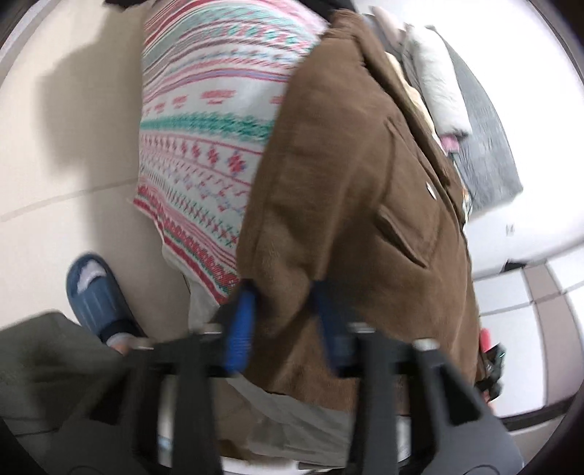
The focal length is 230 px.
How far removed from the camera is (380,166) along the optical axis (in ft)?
0.391

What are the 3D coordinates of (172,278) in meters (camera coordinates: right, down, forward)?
(-0.229, 0.095, 0.407)

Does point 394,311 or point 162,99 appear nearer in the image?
point 394,311

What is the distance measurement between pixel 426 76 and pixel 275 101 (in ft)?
5.372

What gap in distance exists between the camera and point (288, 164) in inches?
4.32

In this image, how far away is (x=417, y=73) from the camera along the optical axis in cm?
108.3

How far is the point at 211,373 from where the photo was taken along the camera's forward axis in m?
0.062

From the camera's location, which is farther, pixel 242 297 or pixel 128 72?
pixel 128 72

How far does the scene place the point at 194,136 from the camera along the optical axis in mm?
173

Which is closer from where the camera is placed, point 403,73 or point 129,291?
point 129,291

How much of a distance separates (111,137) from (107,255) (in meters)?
0.268

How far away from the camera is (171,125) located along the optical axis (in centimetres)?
19.6

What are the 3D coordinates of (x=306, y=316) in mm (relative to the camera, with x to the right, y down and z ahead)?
(10, 43, 108)

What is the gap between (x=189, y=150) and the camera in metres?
0.182

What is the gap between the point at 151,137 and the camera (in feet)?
0.812

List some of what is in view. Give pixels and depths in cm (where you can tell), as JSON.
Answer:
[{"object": "white pillow", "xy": [442, 88], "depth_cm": 102.4}, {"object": "blue slipper", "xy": [95, 292]}, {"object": "brown corduroy coat", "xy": [350, 205], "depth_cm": 11.6}]

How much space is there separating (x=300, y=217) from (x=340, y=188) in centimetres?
2.5

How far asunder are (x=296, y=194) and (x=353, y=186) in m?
0.031
